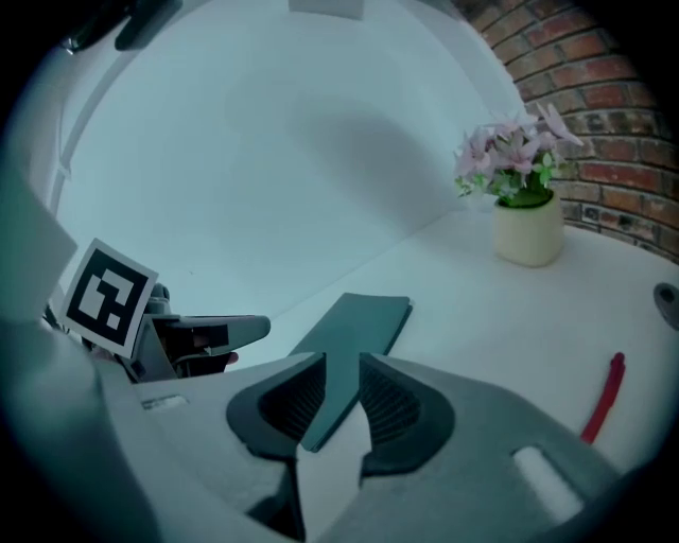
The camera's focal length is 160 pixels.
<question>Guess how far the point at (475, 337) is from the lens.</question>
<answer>5.1in</answer>
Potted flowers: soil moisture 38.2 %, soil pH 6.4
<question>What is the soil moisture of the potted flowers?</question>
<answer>38.2 %</answer>
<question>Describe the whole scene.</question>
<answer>A wide-angle view looks past a grey gripper with black fingertips towards a long, flat, dark green object on a white table. A pale pot of pink flowers stands at the right in front of a brick-patterned wall, with a thin red item lying nearer the camera. On the left is another gripper with a black and white square marker on it.</answer>
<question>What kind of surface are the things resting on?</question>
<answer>A smooth white tabletop</answer>
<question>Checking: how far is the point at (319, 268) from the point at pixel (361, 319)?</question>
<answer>8.5in</answer>
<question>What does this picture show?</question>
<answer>A gripper with black ribbed fingers is at a flat dark green object on a white table, with a pot of pink flowers near a brick wall and a second gripper to the left.</answer>
